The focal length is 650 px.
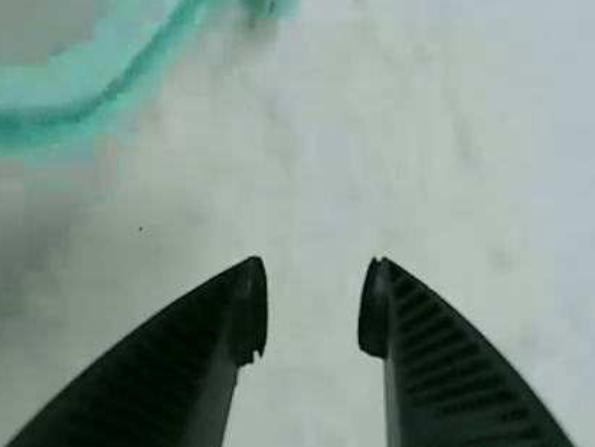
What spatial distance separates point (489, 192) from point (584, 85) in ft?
0.184

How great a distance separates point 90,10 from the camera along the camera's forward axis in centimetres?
21.5

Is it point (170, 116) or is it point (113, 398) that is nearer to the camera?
point (113, 398)

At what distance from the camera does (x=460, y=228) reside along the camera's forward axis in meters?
0.225

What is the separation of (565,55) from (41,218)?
193 mm

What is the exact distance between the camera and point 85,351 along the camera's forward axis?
0.669ft

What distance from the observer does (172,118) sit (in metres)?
0.220

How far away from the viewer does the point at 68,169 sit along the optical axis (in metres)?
0.212

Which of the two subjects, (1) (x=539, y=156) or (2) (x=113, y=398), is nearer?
(2) (x=113, y=398)

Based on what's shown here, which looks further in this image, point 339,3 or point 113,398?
point 339,3

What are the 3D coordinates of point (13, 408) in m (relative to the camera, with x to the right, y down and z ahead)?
(-0.085, 0.055, 0.198)

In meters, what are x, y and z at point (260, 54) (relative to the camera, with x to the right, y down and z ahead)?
(-0.013, -0.060, 0.227)

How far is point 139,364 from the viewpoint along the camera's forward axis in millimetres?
106

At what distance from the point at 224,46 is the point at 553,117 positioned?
120mm

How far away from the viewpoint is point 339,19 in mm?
233

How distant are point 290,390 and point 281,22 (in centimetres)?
12.6

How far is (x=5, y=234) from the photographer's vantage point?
20.7cm

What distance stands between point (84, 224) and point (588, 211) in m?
0.171

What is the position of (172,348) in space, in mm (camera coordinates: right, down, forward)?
(-21, 21, 110)

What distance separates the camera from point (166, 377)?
10.3 centimetres

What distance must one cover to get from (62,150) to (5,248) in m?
0.036
